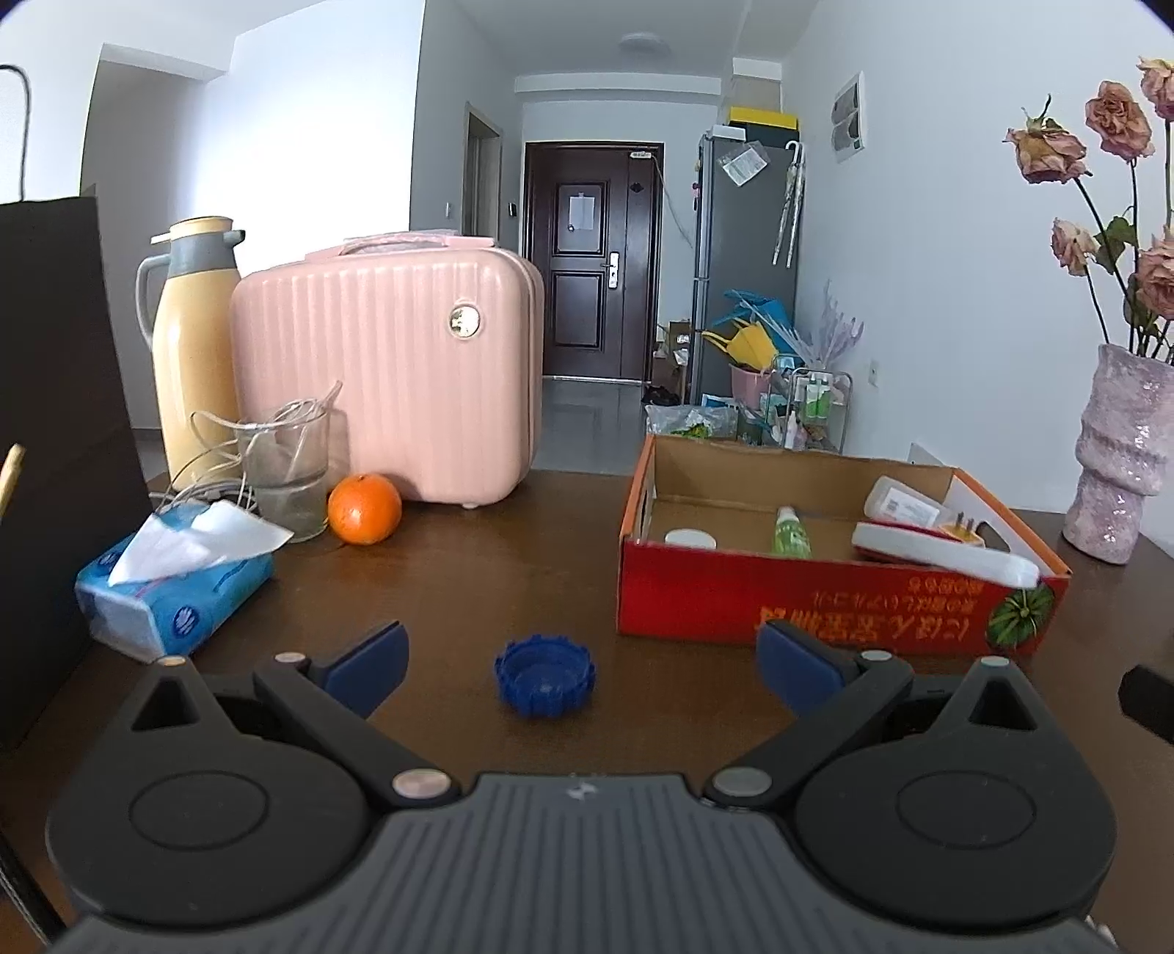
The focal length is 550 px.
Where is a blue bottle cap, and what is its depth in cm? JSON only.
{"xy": [545, 674], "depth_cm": 28.5}
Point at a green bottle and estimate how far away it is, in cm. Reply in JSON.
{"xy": [791, 534], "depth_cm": 40.1}
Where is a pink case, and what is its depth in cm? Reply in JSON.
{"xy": [389, 382], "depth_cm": 44.3}
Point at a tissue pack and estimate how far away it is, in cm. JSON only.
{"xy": [173, 588], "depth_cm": 26.4}
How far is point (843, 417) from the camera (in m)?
1.846
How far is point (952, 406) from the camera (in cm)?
114.4
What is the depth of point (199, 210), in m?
2.342
